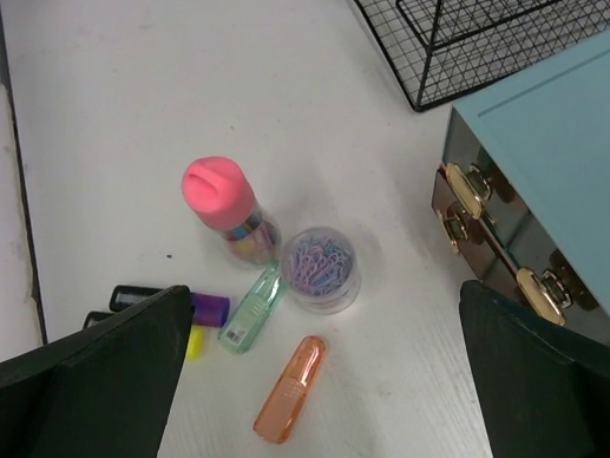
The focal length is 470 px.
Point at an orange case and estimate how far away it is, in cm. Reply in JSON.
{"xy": [293, 388], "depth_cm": 36.0}
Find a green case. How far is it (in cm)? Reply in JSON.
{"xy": [253, 308], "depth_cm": 38.6}
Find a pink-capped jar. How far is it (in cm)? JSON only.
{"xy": [218, 190], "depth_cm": 29.6}
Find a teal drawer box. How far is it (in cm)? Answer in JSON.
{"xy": [598, 184], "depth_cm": 25.5}
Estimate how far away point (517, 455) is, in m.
0.10
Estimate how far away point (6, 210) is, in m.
0.46
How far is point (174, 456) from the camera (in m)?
0.36
